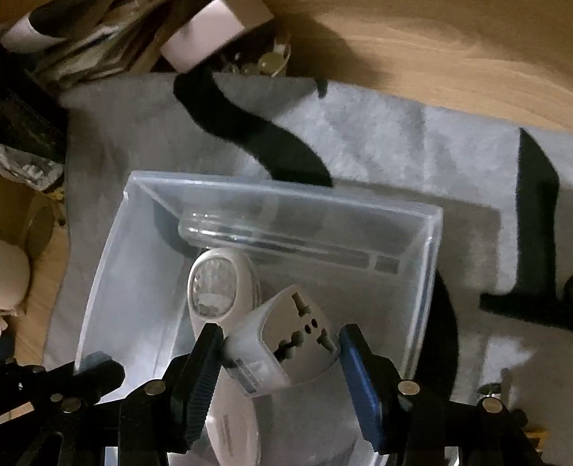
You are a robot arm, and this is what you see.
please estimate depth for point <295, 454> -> 5.5 inches
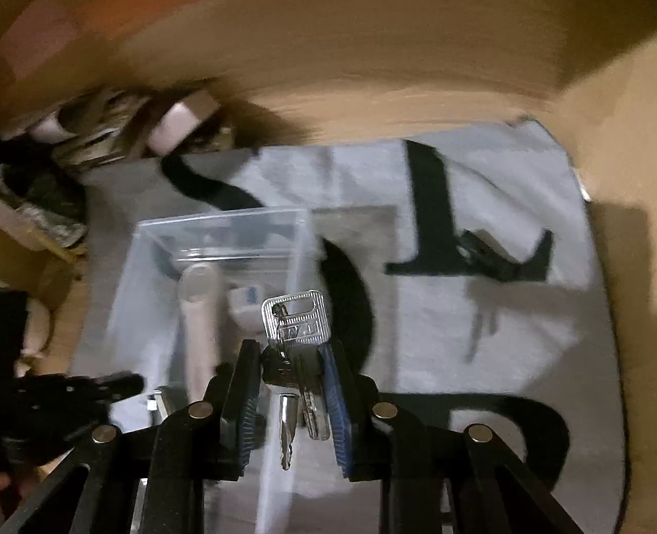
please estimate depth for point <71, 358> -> 11.5 inches
